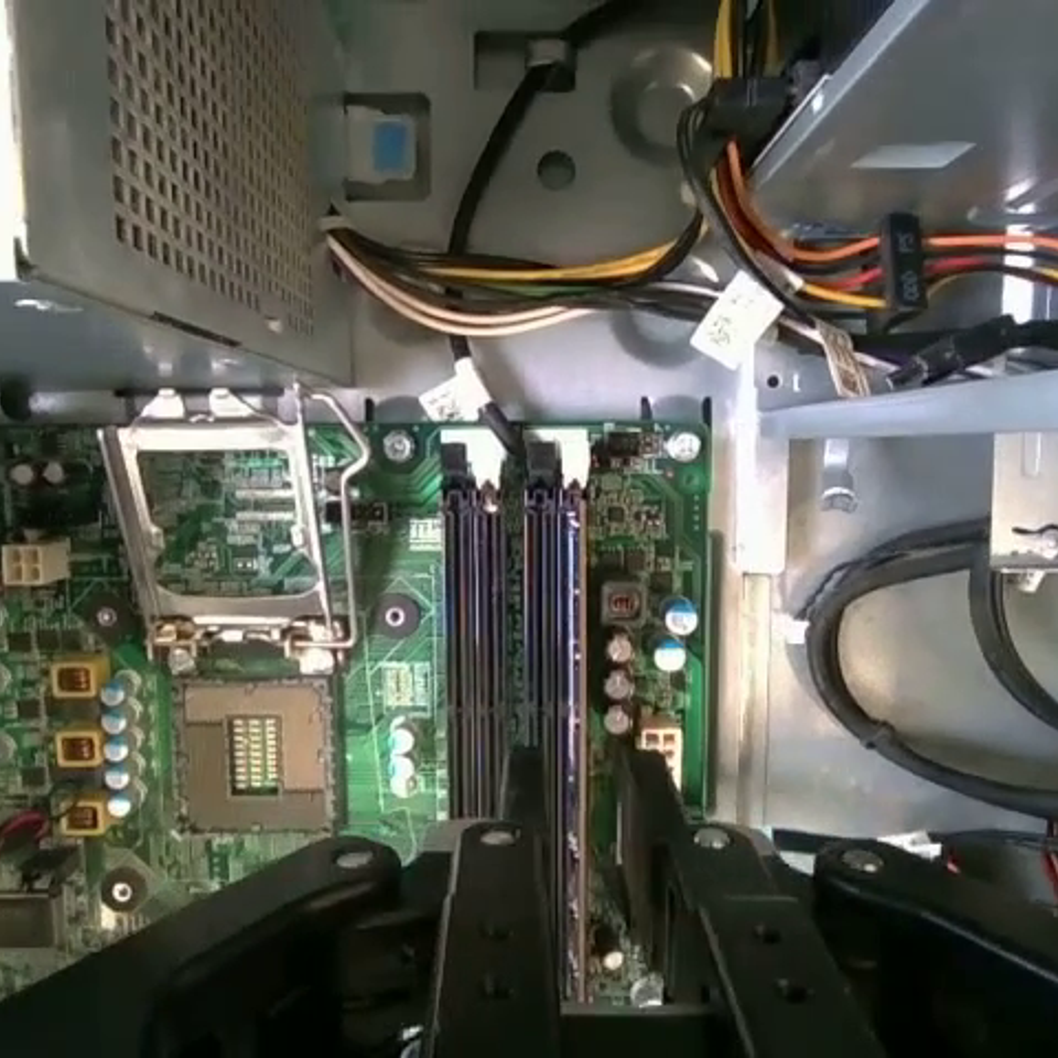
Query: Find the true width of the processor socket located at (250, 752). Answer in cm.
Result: 3.9 cm
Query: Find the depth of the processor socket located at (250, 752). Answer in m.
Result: 0.226 m
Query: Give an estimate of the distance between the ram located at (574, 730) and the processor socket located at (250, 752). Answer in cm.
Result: 8.6 cm
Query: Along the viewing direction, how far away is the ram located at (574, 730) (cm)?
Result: 21.1 cm
